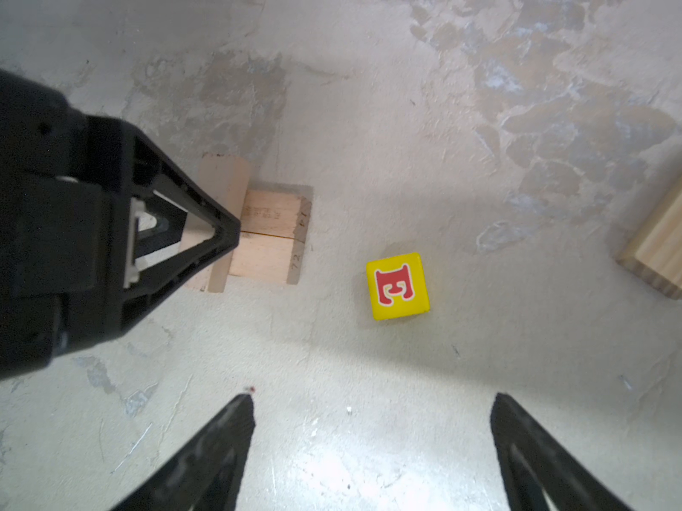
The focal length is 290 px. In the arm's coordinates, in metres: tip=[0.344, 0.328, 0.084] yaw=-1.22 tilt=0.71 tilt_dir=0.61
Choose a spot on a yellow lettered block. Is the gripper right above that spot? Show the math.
Yellow lettered block: at (398, 295)
Where the gripper would land: (396, 375)
Offset right in the image ≈ 0.005 m
Offset up in the image ≈ 0.040 m
Image right, in the arm's axes = (cos(yaw), sin(yaw)) = (cos(-1.22), sin(-1.22)) = (0.344, -0.939)
Image up, in the arm's axes = (-sin(yaw), cos(yaw)) = (0.939, 0.344)
Move = offset right × image right + offset up × image up = 0.005 × (0.344, -0.939) + 0.040 × (0.939, 0.344) = (0.039, 0.009) m
Goal = tip + move = (0.344, 0.328) + (0.039, 0.009) = (0.383, 0.337) m
Length of the move = √(0.039² + 0.009²) = 0.040 m
Lined up (within 0.02 m)? 0.040 ≥ 0.02, so no
